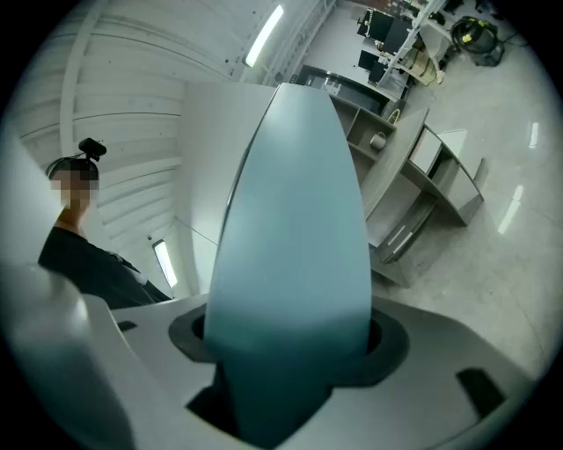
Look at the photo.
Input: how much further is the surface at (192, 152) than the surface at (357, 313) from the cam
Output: 1.250 m
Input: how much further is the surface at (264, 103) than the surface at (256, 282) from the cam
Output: 0.842 m
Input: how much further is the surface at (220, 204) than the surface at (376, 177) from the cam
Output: 0.818 m
